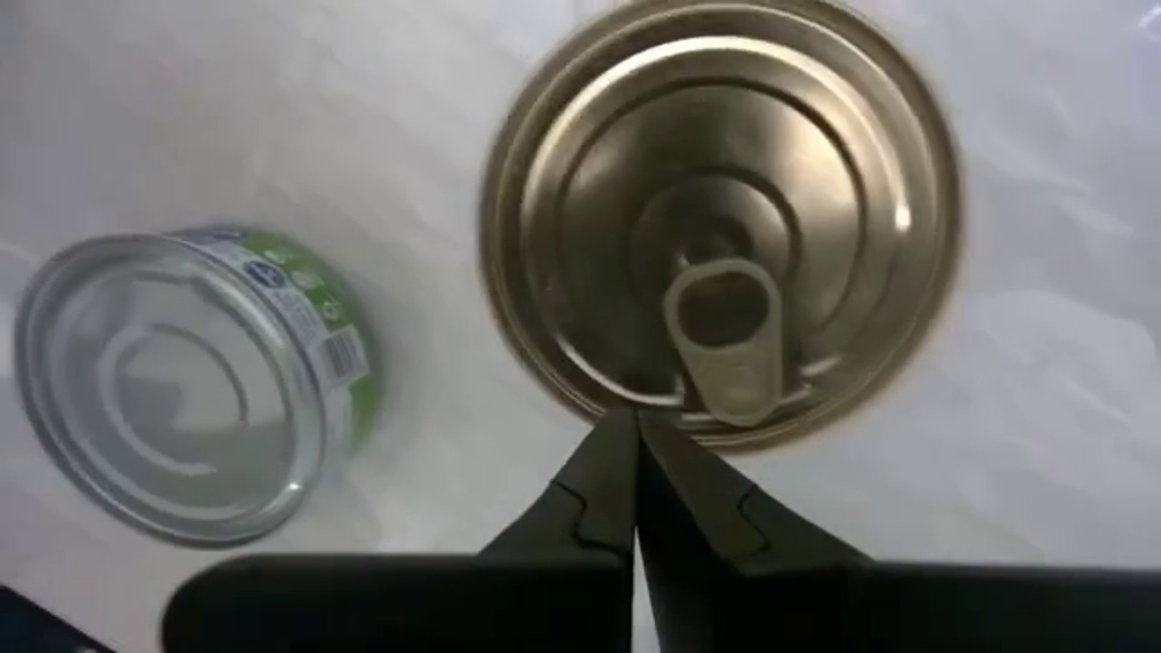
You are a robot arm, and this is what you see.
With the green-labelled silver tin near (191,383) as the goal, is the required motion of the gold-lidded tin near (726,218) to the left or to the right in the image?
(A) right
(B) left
B
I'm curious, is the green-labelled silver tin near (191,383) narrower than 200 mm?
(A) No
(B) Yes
B
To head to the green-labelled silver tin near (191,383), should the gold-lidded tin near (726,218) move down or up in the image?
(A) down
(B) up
A
